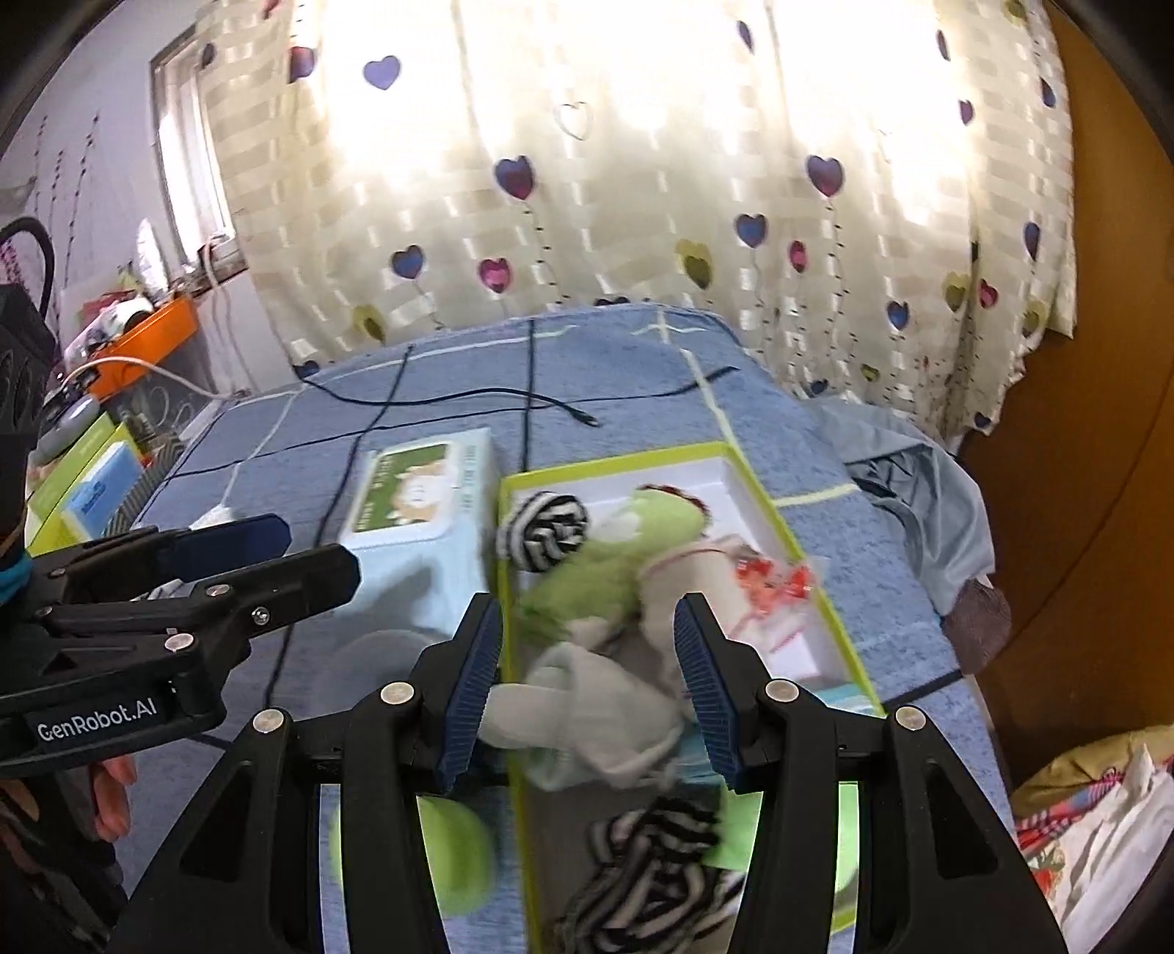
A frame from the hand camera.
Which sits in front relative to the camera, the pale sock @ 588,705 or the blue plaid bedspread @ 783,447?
The pale sock is closest.
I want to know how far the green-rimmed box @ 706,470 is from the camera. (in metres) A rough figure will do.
Depth: 0.30 m.
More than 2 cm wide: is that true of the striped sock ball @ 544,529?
yep
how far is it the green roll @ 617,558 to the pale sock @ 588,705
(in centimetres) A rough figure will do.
~8 cm
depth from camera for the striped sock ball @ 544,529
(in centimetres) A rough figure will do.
22 cm or so.
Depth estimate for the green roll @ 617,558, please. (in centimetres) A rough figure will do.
The green roll @ 617,558 sits about 22 cm away.
